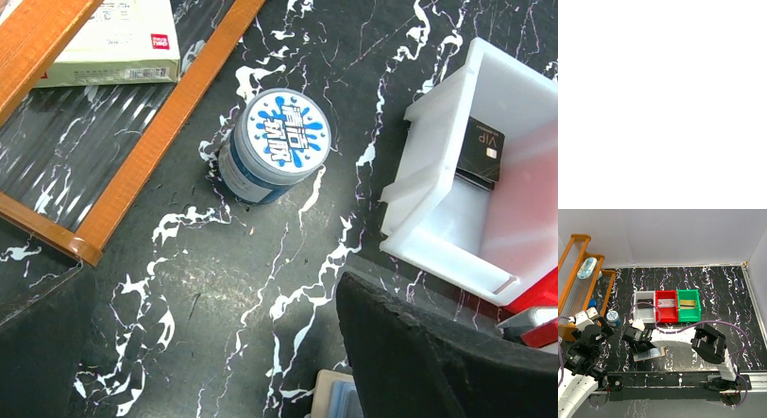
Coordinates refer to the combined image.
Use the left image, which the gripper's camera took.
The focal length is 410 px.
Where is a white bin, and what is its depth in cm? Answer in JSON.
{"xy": [480, 152], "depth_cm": 37.8}
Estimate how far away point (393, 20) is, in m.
0.41
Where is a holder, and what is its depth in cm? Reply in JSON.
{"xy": [331, 415], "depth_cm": 30.7}
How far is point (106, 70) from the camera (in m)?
0.28
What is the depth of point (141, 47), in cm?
28.1
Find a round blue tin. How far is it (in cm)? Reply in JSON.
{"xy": [272, 150], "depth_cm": 26.8}
